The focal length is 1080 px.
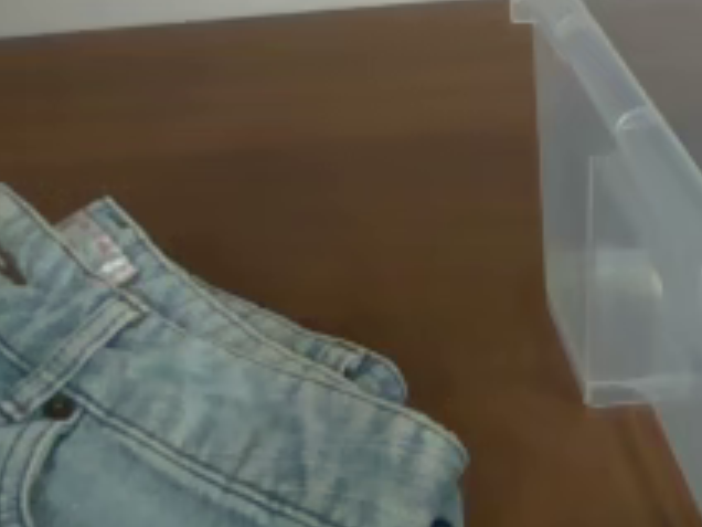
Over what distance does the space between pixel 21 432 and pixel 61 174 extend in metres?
0.20

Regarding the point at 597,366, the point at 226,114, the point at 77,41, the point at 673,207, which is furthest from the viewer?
the point at 77,41

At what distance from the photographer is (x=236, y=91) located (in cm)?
54.0

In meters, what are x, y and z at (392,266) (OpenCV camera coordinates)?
(0.015, 0.001, 0.416)

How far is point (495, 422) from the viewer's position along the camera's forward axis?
1.143ft

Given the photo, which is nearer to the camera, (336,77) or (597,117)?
(597,117)

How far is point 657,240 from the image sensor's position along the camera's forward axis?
0.20m

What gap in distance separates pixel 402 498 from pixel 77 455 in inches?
3.72

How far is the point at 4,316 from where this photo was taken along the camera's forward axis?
338 mm

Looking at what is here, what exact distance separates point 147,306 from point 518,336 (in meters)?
0.13

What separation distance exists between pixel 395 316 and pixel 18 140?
227 mm

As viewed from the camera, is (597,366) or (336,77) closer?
(597,366)

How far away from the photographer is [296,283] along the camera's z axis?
41.1 cm

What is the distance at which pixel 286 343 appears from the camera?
1.071ft

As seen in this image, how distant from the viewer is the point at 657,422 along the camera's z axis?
34.6 centimetres

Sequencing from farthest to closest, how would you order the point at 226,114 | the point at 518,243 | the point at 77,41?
the point at 77,41, the point at 226,114, the point at 518,243

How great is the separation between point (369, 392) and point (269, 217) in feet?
0.55

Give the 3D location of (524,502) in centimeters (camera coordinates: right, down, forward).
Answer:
(5.0, 6.8, 32.4)

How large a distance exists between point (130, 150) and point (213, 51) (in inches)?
4.23

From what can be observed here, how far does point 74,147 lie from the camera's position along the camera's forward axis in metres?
0.50

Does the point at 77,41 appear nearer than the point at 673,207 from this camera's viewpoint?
No

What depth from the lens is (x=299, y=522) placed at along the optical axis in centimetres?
27.3

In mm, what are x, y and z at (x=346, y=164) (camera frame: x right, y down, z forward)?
(-3, -45, 478)
